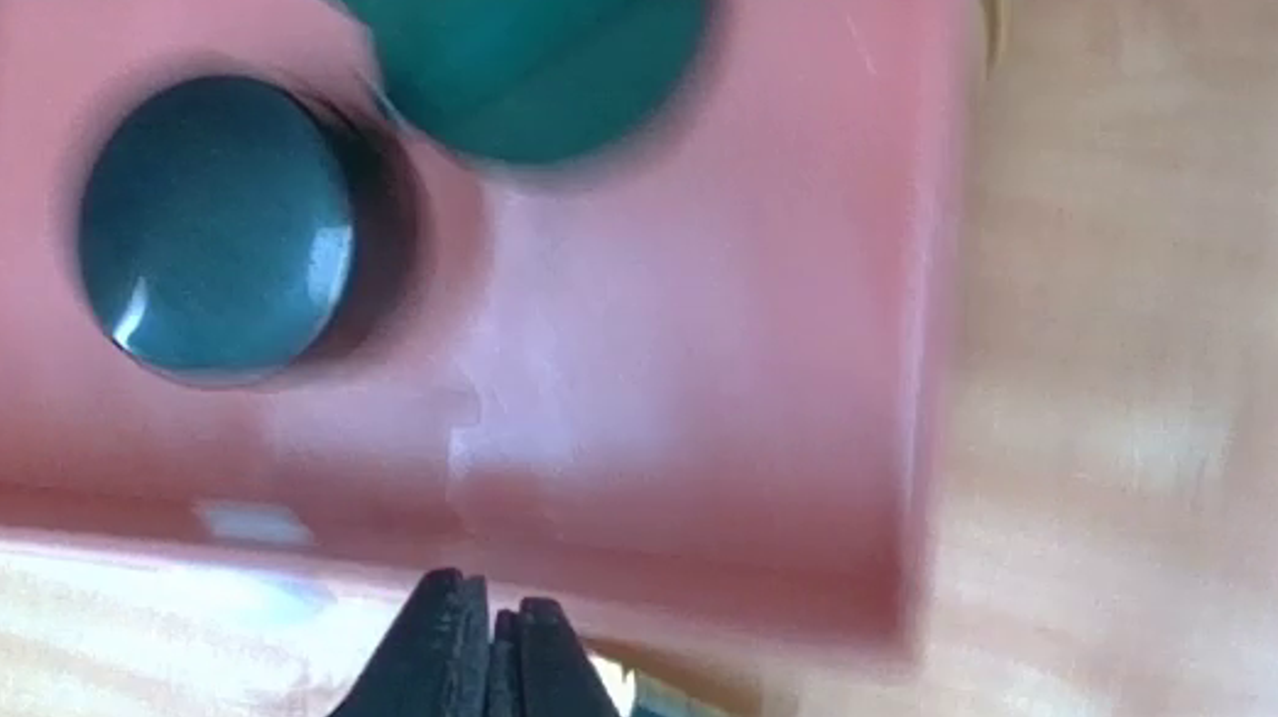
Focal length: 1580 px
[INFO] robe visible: 0.
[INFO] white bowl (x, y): No white bowl in this image.
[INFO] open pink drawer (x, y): column 723, row 400
